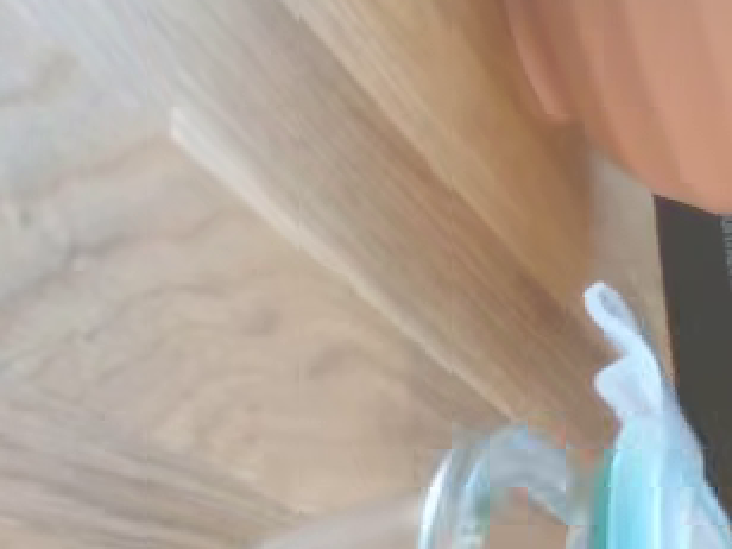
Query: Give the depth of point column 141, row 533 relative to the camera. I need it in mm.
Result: Approximately 212 mm.
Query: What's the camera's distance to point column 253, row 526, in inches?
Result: Approximately 9.6 in.
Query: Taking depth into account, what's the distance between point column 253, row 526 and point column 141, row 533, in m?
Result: Approximately 0.035 m.
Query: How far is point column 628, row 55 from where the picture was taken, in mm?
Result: Approximately 405 mm.
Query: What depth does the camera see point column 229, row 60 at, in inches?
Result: Approximately 10.4 in.
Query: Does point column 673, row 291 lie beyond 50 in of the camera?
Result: No.
